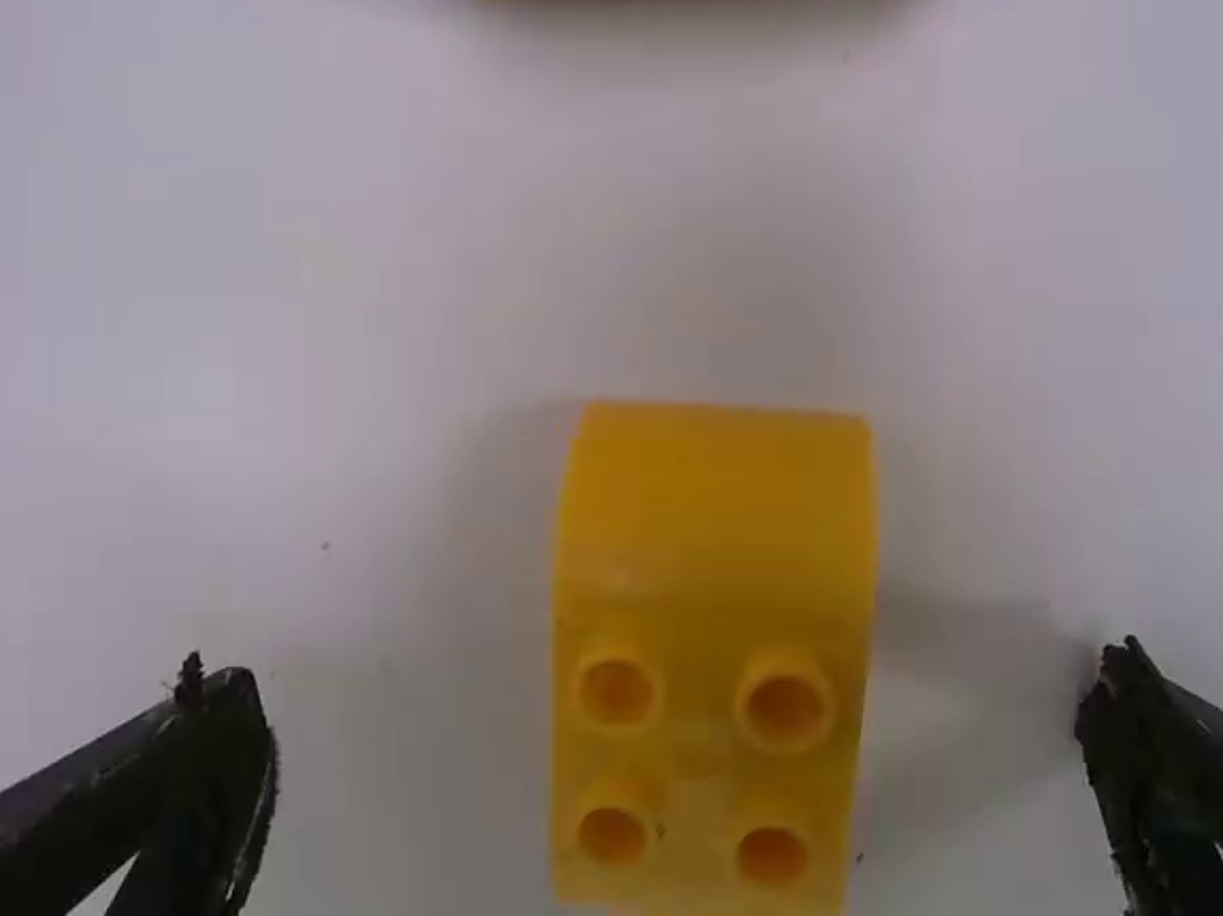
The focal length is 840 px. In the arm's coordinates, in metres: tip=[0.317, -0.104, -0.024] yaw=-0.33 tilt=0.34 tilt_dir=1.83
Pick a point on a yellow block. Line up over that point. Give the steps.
Yellow block: at (716, 638)
Spot straight below the gripper: (663, 714)
Gap right in the picture ≈ 0.007 m
Gap up in the picture ≈ 0.015 m
Picture right, in the arm's axes = (cos(yaw), sin(yaw)) = (cos(-0.33), sin(-0.33)) = (0.946, -0.324)
Picture up, in the arm's axes = (-sin(yaw), cos(yaw)) = (0.324, 0.946)
Move = gap right · picture right + gap up · picture up = 0.007 · (0.946, -0.324) + 0.015 · (0.324, 0.946) = (0.011, 0.012) m
New position = tip + move = (0.317, -0.104) + (0.011, 0.012) = (0.328, -0.092) m
Distance to move = √(0.011² + 0.012²) = 0.016 m
Lined up before the move (within 0.02 m)? 0.016 < 0.02, so yes
